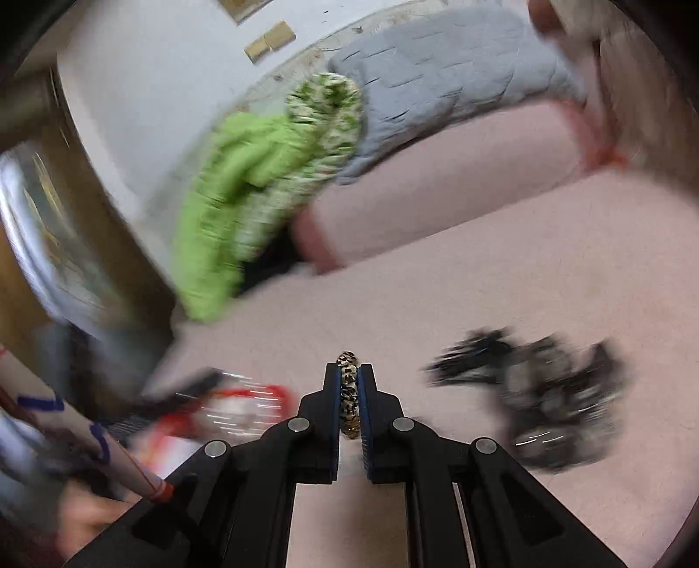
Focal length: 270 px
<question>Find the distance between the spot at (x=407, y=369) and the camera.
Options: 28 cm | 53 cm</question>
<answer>28 cm</answer>
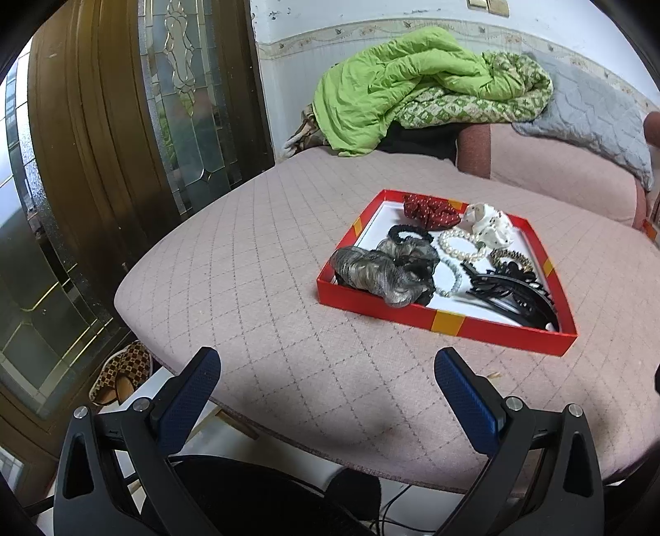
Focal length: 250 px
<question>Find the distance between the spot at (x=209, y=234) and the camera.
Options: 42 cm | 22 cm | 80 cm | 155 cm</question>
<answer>42 cm</answer>
